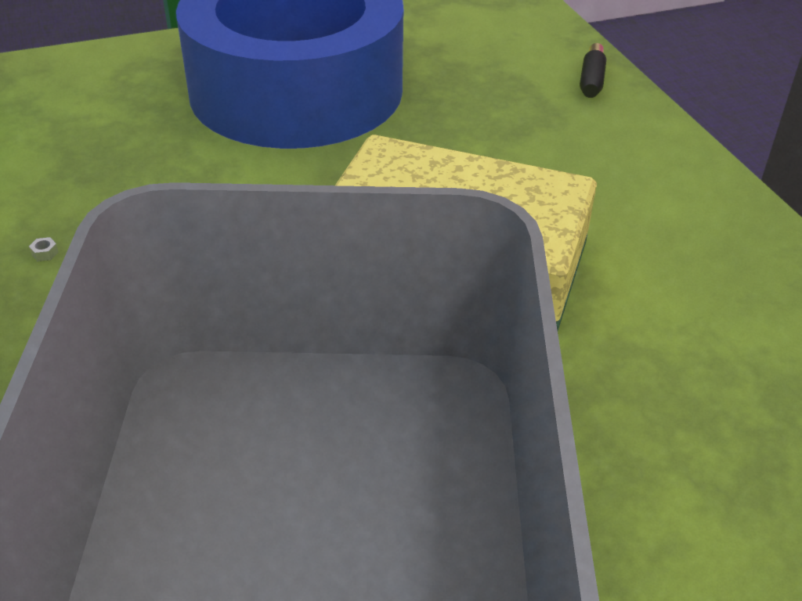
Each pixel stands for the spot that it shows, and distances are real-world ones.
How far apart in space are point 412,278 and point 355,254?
0.88 inches

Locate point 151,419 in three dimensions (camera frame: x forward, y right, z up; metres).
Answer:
(0.336, -0.088, -0.042)

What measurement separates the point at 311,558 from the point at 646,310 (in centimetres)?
17.5

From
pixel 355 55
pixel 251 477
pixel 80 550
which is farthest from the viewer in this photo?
pixel 355 55

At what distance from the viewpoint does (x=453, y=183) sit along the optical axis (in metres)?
0.392

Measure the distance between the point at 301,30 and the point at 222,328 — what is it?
9.46 inches

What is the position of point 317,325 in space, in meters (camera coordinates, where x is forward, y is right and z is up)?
(0.351, -0.031, -0.009)

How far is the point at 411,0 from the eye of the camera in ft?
1.965

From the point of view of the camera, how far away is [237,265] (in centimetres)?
33.3

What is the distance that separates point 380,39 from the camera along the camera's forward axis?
0.457 metres

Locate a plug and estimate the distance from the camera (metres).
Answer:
[593, 71], 0.507 metres

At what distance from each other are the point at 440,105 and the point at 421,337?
191 mm

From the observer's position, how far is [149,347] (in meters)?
0.349

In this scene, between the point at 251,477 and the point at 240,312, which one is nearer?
the point at 251,477

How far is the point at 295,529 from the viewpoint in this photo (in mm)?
302

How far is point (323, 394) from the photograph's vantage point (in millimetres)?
346

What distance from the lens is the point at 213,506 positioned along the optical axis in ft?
1.012

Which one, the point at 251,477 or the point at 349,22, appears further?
the point at 349,22
